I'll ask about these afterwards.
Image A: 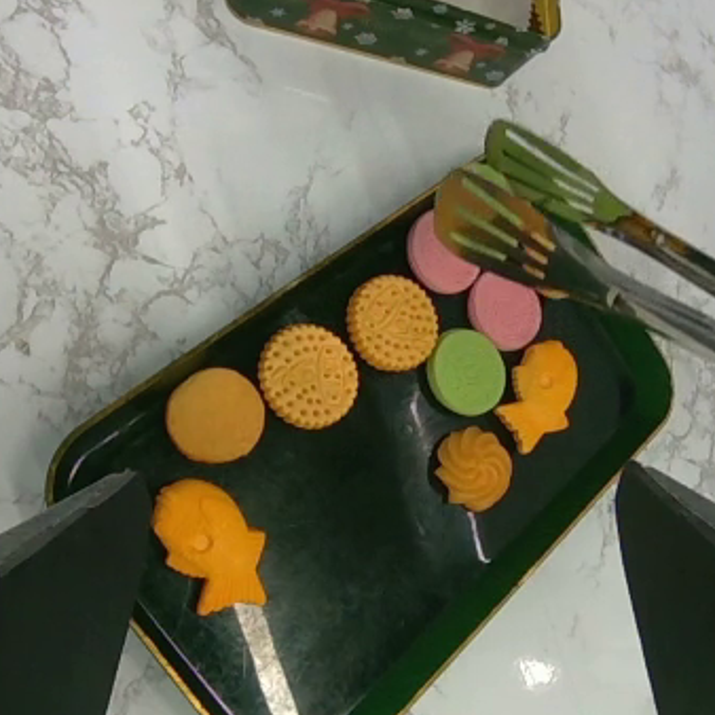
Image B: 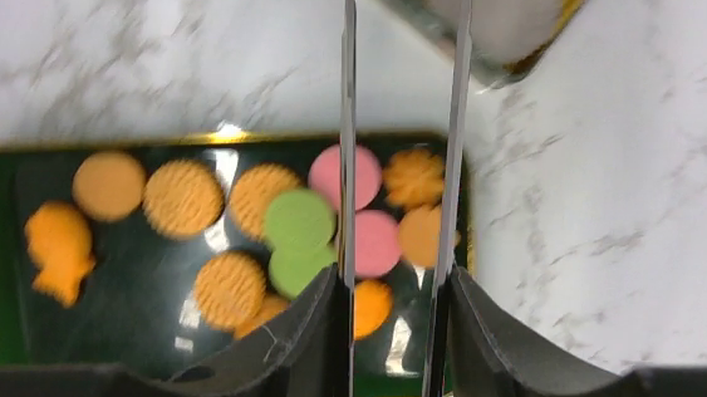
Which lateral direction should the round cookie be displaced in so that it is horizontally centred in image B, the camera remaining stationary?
Right.

